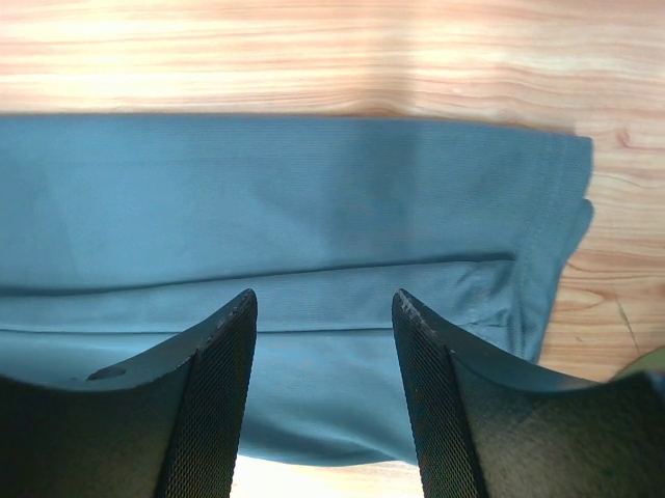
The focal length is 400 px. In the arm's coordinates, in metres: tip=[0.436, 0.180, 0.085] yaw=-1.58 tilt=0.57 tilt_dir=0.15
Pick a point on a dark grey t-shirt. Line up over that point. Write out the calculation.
Dark grey t-shirt: at (139, 220)
Spot straight below the gripper: (339, 249)
Offset right in the picture ≈ -0.107 m
Offset up in the picture ≈ 0.014 m
Picture right, in the arm's axes = (cos(yaw), sin(yaw)) = (cos(-1.58), sin(-1.58)) = (-0.009, -1.000)
Picture up, in the arm's axes = (-sin(yaw), cos(yaw)) = (1.000, -0.009)
Move = offset right · picture right + offset up · picture up = -0.107 · (-0.009, -1.000) + 0.014 · (1.000, -0.009) = (0.015, 0.107) m
Target = tip + move = (0.436, 0.180) + (0.015, 0.107) = (0.451, 0.287) m
Length of the move = √(0.015² + 0.107²) = 0.108 m
Lined up already (within 0.02 m)? 0.108 ≥ 0.02, so no
